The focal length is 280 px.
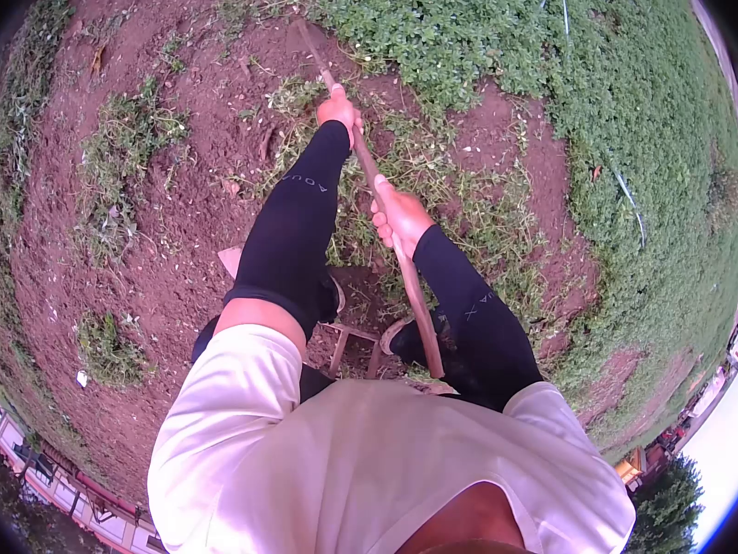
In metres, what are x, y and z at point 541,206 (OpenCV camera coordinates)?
(0.527, -0.212, 0.730)

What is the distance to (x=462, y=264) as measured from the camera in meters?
0.35

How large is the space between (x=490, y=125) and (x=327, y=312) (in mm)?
632

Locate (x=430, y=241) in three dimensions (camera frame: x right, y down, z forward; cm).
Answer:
(8.1, -4.8, 36.9)

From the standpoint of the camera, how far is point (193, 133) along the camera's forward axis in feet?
1.79

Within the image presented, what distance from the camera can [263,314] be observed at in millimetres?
202

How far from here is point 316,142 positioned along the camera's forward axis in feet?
1.16

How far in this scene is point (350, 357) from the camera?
0.87 m

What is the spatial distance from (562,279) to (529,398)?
798mm

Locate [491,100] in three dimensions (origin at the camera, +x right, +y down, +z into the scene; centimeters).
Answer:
(32.4, -45.8, 58.5)

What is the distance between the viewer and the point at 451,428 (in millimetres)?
233

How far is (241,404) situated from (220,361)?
0.117 ft

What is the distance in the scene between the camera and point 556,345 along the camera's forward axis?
1037 mm

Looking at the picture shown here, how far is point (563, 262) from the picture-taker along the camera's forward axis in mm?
833

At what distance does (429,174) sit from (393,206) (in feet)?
1.01

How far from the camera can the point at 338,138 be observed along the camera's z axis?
37.4cm

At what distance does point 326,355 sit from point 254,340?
0.70 metres

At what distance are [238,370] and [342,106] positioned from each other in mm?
398
